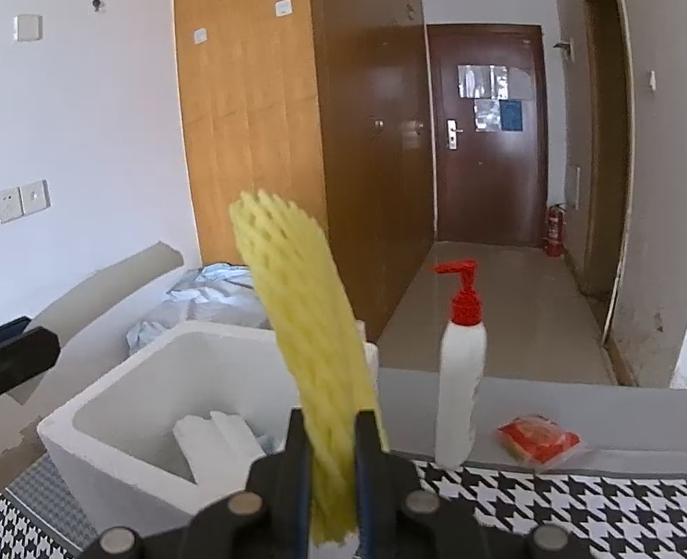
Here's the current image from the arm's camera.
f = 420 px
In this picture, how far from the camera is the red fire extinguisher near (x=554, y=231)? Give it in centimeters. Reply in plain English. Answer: The red fire extinguisher near (x=554, y=231) lies at roughly 324.8 centimeters from the camera.
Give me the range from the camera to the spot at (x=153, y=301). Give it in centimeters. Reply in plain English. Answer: The spot at (x=153, y=301) appears at a camera distance of 143.4 centimeters.
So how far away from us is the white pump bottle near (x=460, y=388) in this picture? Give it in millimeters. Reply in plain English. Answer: Measured from the camera, the white pump bottle near (x=460, y=388) is 338 millimeters away.
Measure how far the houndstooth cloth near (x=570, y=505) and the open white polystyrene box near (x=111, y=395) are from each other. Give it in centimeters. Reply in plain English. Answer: The 3D distance between the houndstooth cloth near (x=570, y=505) and the open white polystyrene box near (x=111, y=395) comes to 39.3 centimeters.
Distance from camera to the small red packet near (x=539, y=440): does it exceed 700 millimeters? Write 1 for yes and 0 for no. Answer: 0
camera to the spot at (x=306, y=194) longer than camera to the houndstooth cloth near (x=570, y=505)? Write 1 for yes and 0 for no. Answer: 1
